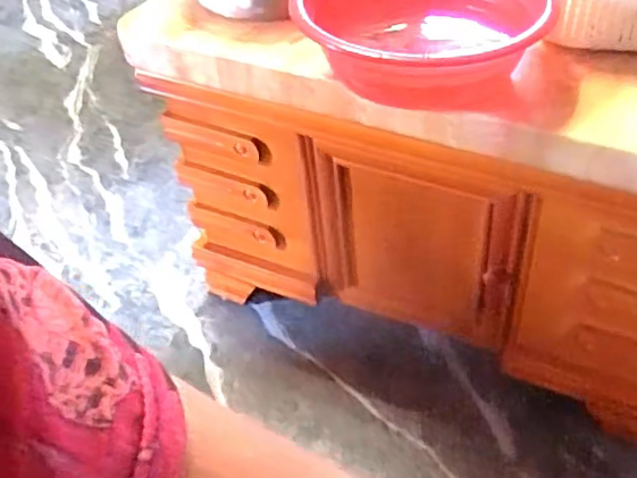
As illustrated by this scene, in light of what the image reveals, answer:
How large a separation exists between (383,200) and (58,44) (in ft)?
5.476

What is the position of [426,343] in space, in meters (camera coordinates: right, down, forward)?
(0.202, 0.191, 1.208)

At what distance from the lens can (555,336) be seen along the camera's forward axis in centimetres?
94.8

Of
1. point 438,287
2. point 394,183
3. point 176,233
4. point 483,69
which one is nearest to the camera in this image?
point 483,69

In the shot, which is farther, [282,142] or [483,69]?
[282,142]

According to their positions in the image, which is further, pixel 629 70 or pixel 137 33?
pixel 137 33

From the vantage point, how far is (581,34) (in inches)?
32.16

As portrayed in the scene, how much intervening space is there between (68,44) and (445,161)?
6.006 ft

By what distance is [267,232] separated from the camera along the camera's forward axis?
116.4 centimetres

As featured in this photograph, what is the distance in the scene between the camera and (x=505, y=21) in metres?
0.849

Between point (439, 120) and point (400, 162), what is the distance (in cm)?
12.1

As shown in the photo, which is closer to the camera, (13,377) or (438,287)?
(13,377)

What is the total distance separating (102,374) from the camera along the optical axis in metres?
0.220

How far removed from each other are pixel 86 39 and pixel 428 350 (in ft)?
5.615

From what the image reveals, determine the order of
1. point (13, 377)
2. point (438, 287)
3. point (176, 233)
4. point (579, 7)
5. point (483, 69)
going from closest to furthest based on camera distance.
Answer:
point (13, 377) → point (483, 69) → point (579, 7) → point (438, 287) → point (176, 233)

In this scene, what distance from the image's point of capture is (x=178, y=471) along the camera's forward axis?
8.97 inches

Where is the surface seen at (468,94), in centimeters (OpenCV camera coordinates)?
(17.0, -16.2, 72.0)

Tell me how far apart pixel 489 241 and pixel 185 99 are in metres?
0.505

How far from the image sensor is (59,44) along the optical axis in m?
2.254

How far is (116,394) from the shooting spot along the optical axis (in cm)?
22.0

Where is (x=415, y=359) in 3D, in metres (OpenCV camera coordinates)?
(0.184, 0.223, 1.227)

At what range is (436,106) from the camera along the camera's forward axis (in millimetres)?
745

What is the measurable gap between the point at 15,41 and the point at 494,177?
2114 mm
